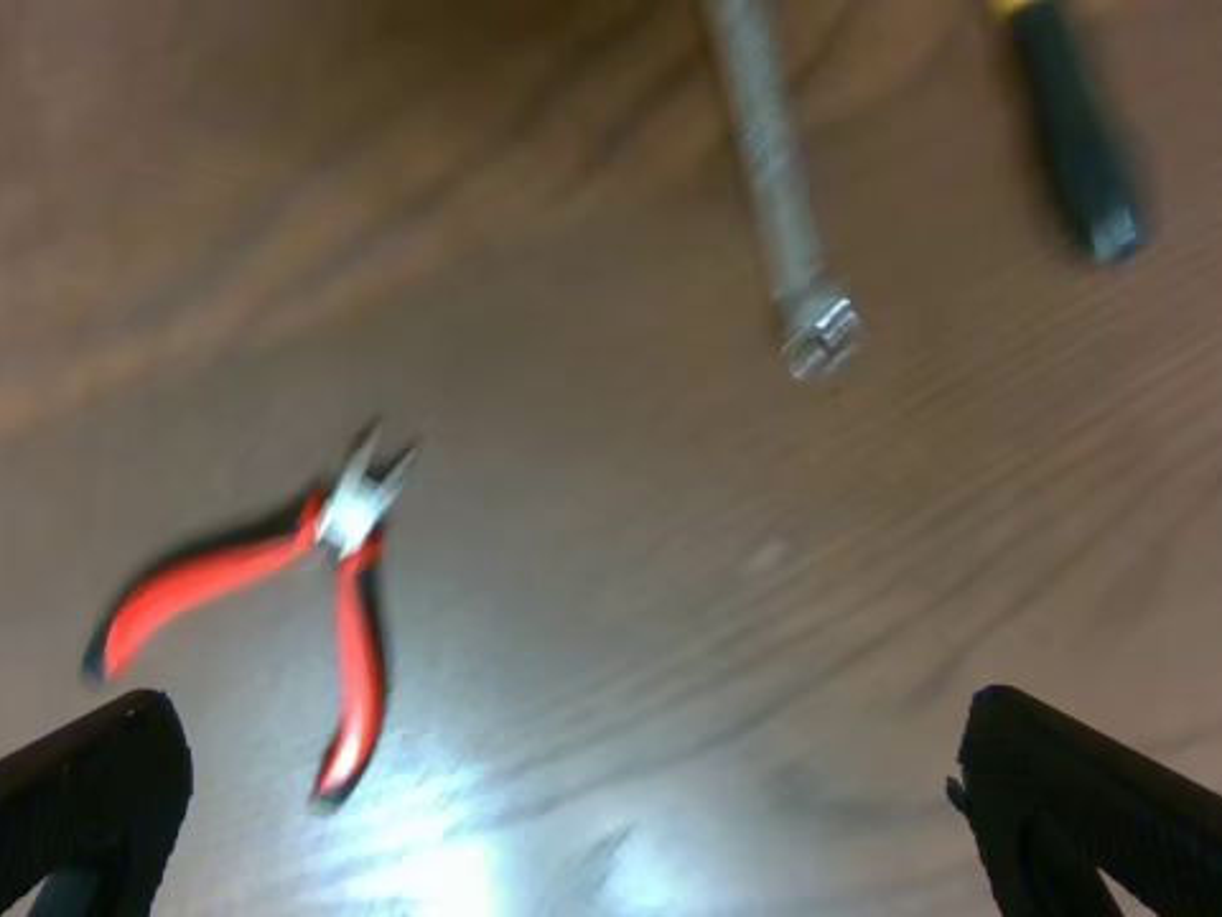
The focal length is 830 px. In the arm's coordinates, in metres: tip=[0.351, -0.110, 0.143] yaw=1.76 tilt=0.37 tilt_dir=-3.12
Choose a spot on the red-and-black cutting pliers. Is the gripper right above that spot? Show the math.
Red-and-black cutting pliers: pixel (337, 518)
Spot straight below the gripper: (526, 538)
Gap right in the image ≈ -0.055 m
Gap up in the image ≈ 0.005 m
Image right, in the arm's axes = (cos(yaw), sin(yaw)) = (cos(1.76), sin(1.76)) = (-0.188, 0.982)
Image up, in the arm's axes = (-sin(yaw), cos(yaw)) = (-0.982, -0.188)
Move = gap right × image right + gap up × image up = -0.055 × (-0.188, 0.982) + 0.005 × (-0.982, -0.188) = (0.005, -0.055) m
Goal = tip + move = (0.351, -0.110) + (0.005, -0.055) = (0.356, -0.165) m
Distance to move = √(0.005² + (-0.055)²) = 0.055 m
Lined up (within 0.02 m)? 0.055 ≥ 0.02, so no
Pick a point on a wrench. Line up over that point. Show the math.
Wrench: pixel (810, 296)
Spot straight below the gripper: (526, 538)
Gap right in the image ≈ 0.083 m
Gap up in the image ≈ 0.071 m
Image right, in the arm's axes = (cos(yaw), sin(yaw)) = (cos(1.76), sin(1.76)) = (-0.188, 0.982)
Image up, in the arm's axes = (-sin(yaw), cos(yaw)) = (-0.982, -0.188)
Move = gap right × image right + gap up × image up = 0.083 × (-0.188, 0.982) + 0.071 × (-0.982, -0.188) = (-0.085, 0.068) m
Goal = tip + move = (0.351, -0.110) + (-0.085, 0.068) = (0.266, -0.042) m
Distance to move = √((-0.085)² + 0.068²) = 0.109 m
Lined up to begin with (within 0.02 m)? 0.109 ≥ 0.02, so no
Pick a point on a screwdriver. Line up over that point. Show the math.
Screwdriver: pixel (1083, 154)
Spot straight below the gripper: (526, 538)
Gap right in the image ≈ 0.156 m
Gap up in the image ≈ 0.111 m
Image right, in the arm's axes = (cos(yaw), sin(yaw)) = (cos(1.76), sin(1.76)) = (-0.188, 0.982)
Image up, in the arm's axes = (-sin(yaw), cos(yaw)) = (-0.982, -0.188)
Move = gap right × image right + gap up × image up = 0.156 × (-0.188, 0.982) + 0.111 × (-0.982, -0.188) = (-0.138, 0.132) m
Goal = tip + move = (0.351, -0.110) + (-0.138, 0.132) = (0.213, 0.022) m
Distance to move = √((-0.138)² + 0.132²) = 0.191 m
Lined up to begin with (within 0.02 m)? 0.191 ≥ 0.02, so no
